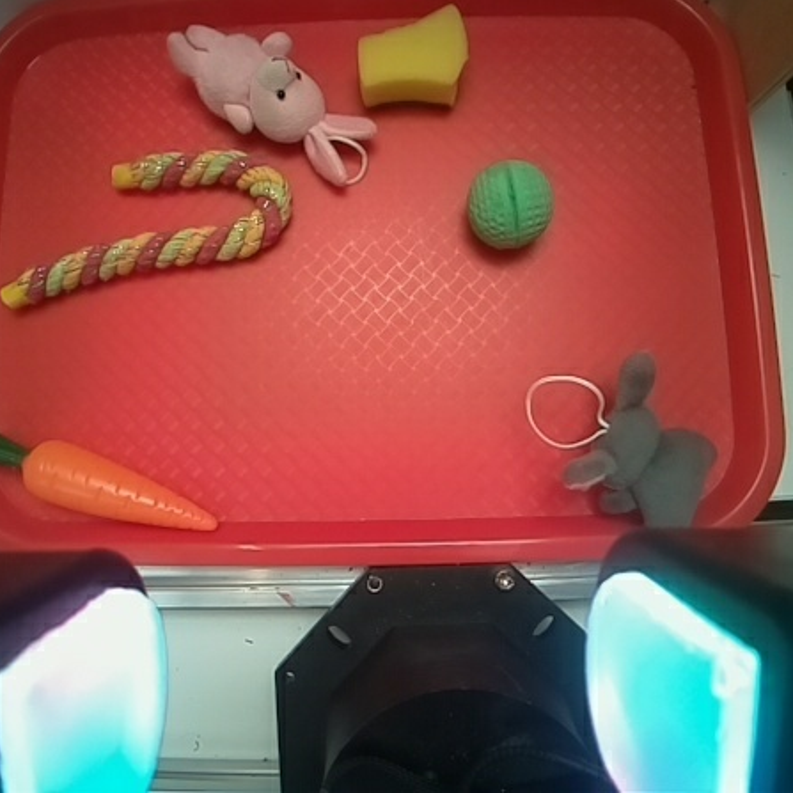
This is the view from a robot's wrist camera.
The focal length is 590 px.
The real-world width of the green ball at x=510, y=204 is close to 4.0 cm.
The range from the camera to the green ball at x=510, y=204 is 27.0 cm.
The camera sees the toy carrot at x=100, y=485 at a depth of 28.1 cm.
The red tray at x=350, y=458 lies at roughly 29.4 cm from the camera.
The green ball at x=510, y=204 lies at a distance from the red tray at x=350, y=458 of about 14.4 cm.
